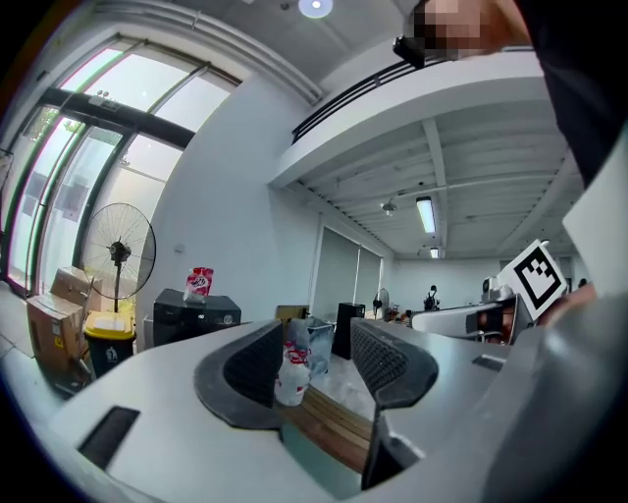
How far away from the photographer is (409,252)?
5.090 m

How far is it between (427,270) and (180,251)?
637.1 centimetres

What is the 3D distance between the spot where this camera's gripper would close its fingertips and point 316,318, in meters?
2.530

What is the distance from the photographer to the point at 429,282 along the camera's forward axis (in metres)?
4.417

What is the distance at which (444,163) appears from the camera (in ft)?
4.192

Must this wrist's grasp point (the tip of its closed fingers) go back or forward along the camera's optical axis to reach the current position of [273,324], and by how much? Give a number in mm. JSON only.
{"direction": "back", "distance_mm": 19}

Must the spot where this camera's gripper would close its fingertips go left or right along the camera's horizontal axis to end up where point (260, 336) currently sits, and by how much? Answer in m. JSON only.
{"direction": "left", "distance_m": 0.039}

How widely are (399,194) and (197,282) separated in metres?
2.751

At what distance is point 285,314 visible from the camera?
209.9 cm

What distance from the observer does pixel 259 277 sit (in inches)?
74.16

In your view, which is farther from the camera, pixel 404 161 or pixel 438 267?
pixel 438 267

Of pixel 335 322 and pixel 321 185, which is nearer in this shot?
pixel 321 185

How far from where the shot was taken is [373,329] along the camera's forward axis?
77mm

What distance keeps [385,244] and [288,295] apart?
12.445 feet

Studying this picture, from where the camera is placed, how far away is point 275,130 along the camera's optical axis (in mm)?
2072

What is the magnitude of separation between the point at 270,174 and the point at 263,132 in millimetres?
761

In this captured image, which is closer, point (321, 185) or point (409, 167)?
point (409, 167)

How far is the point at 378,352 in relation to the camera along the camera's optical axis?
0.062 meters

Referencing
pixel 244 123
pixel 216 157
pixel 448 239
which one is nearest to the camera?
pixel 216 157

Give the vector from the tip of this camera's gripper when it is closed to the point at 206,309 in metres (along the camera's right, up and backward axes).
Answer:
(-0.734, -0.341, -0.696)

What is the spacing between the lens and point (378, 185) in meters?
2.049

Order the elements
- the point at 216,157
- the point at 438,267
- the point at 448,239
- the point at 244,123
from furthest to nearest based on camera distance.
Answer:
1. the point at 438,267
2. the point at 448,239
3. the point at 244,123
4. the point at 216,157

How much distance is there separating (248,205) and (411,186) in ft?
7.619

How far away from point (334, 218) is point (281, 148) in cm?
163.8

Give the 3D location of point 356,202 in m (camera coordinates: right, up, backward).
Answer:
(0.755, 0.897, -2.680)

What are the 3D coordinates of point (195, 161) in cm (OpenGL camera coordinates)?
(-142.4, 104.4, -129.9)

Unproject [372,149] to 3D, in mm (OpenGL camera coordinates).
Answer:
(644, 1166, -1468)
